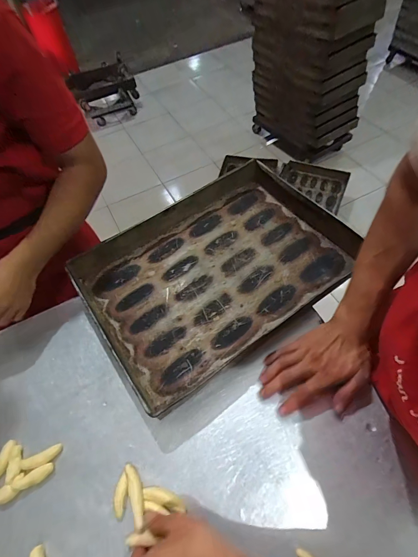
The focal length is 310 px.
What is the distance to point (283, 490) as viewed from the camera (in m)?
0.448

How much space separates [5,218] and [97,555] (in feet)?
2.079

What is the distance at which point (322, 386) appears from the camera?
48.3cm

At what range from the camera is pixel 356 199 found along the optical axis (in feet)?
6.299

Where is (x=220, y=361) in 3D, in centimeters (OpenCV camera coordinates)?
(2.1, 14.8, 55.1)

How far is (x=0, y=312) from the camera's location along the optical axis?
528 millimetres

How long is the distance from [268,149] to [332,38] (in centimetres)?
84.4

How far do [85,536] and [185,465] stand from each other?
6.53 inches

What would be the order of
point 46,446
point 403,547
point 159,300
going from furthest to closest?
point 159,300
point 46,446
point 403,547

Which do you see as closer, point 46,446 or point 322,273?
point 46,446

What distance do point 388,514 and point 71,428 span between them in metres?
0.486

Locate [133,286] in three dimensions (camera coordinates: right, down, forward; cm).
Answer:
(-15.9, 1.7, 65.2)

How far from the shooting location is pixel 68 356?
0.580m

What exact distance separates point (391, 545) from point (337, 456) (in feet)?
0.363

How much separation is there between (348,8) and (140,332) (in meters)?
1.752

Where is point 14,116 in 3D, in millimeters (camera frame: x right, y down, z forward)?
(-316, -263, 502)

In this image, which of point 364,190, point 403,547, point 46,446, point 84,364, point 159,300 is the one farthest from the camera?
point 364,190

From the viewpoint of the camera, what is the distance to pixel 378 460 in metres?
0.456

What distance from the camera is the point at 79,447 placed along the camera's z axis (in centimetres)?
49.9

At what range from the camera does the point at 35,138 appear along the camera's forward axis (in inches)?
21.93

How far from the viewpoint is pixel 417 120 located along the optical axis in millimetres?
2093

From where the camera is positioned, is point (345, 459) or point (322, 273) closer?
point (345, 459)

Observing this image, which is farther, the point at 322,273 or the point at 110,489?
the point at 322,273
